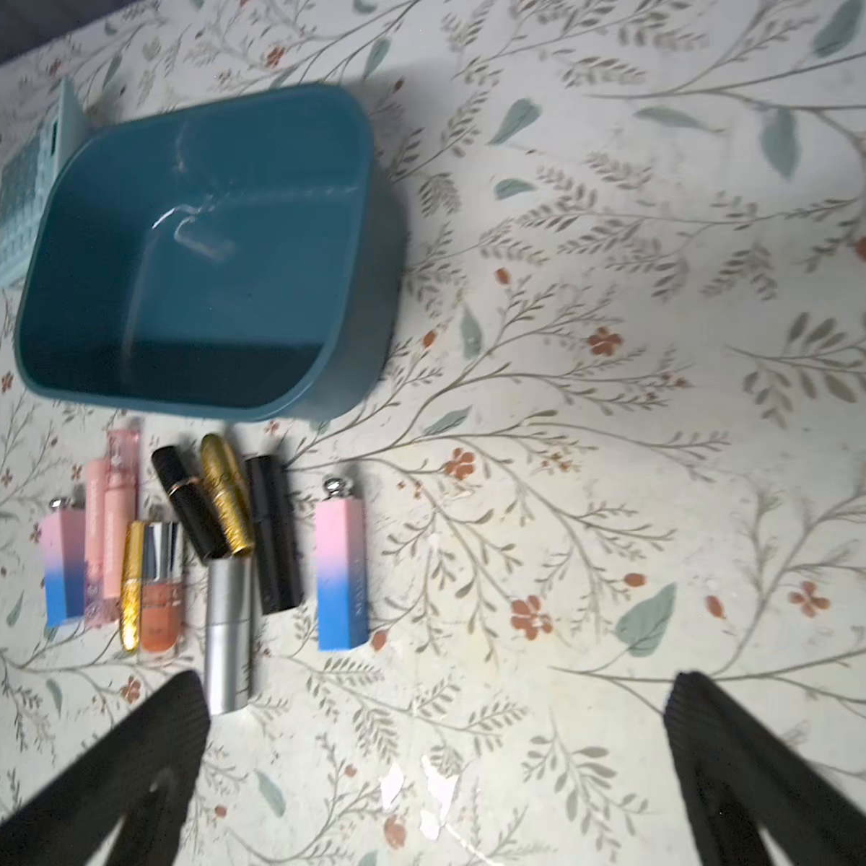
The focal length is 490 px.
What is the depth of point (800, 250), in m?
0.212
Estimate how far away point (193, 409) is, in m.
0.237
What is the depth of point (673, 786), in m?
0.195
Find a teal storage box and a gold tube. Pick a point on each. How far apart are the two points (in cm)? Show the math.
Teal storage box: pixel (213, 283), depth ≈ 33.1 cm
Gold tube: pixel (223, 479), depth ≈ 28.7 cm
Offset across the image ≈ 12.2 cm
Depth offset = 33.1 − 28.7 = 4.4 cm
Straight-line distance = √(offset across the image² + depth offset²) = √(12.2² + 4.4²) = 13.0 cm
